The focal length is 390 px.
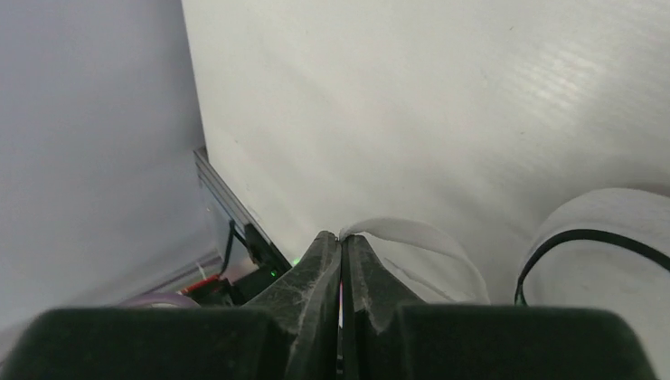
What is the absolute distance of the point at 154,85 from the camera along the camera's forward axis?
58.6 cm

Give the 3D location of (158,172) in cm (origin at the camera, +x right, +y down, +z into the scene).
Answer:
(-30.2, -3.0, 67.8)

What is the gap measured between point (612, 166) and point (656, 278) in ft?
0.172

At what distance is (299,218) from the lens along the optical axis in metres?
0.442

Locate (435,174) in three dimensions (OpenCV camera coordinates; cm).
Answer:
(6.2, -1.0, 23.9)

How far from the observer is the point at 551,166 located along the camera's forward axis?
17.7cm

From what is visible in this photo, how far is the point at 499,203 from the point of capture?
8.20 inches

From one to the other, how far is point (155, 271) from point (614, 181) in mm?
831

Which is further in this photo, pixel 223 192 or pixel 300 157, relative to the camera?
pixel 223 192

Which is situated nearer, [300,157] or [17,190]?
[300,157]

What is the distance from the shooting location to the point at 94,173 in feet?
1.997

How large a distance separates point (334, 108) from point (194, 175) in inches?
19.69

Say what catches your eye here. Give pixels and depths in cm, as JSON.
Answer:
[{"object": "toe cap", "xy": [638, 283], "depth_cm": 12.5}]

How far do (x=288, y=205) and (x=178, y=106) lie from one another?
1.001 feet

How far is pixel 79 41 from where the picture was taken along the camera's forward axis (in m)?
0.496

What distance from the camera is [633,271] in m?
0.125

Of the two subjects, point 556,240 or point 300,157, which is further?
point 300,157

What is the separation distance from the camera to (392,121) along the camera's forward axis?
9.98 inches
